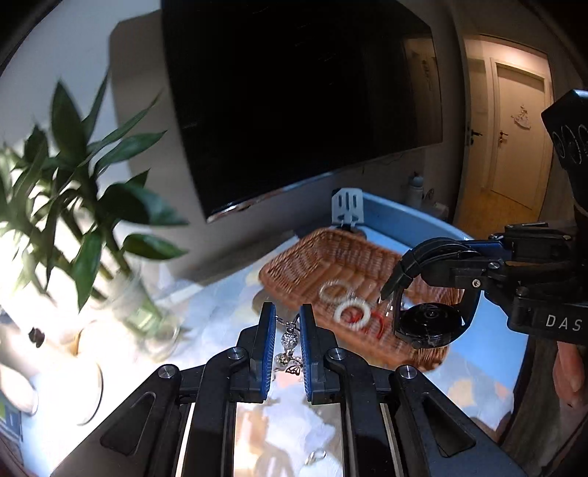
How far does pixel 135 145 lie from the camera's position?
0.684 feet

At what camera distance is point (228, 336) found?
0.340 metres

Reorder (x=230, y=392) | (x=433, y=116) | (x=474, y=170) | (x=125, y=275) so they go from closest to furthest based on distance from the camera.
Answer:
(x=230, y=392)
(x=125, y=275)
(x=433, y=116)
(x=474, y=170)

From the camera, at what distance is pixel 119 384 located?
0.842ft

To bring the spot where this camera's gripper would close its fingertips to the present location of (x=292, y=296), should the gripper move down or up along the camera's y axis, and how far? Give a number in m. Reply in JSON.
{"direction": "down", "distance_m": 0.028}

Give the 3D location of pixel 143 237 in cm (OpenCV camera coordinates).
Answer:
(-17.9, -1.6, 23.6)

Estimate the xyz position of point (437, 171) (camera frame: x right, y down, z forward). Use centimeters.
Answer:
(78.5, -41.8, 96.6)

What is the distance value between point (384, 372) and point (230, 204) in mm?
315

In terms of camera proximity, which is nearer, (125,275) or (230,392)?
(230,392)

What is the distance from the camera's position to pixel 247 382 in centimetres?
7.0

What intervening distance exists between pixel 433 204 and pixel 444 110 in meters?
0.535

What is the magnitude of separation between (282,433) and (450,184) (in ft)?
5.197

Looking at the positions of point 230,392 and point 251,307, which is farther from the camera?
point 251,307

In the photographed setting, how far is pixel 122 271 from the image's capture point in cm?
24.9

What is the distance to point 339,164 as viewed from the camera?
433 millimetres

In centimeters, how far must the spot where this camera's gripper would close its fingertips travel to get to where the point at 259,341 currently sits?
4.1

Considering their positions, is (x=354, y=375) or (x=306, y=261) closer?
(x=354, y=375)

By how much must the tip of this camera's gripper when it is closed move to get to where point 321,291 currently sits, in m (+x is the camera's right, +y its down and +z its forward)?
(0.053, 0.032, 0.232)

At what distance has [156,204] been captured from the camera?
0.193 m

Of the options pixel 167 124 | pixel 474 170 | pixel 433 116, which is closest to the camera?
pixel 167 124

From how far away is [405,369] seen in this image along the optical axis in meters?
0.067

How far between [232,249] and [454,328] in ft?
1.469

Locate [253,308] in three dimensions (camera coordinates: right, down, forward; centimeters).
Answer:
(-6.4, 10.2, 38.2)

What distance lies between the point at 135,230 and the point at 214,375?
1.275 ft

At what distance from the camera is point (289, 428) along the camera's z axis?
0.212 m

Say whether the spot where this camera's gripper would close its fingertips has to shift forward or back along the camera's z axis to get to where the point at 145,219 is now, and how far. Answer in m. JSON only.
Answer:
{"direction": "forward", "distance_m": 0.055}

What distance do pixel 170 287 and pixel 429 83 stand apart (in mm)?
1006
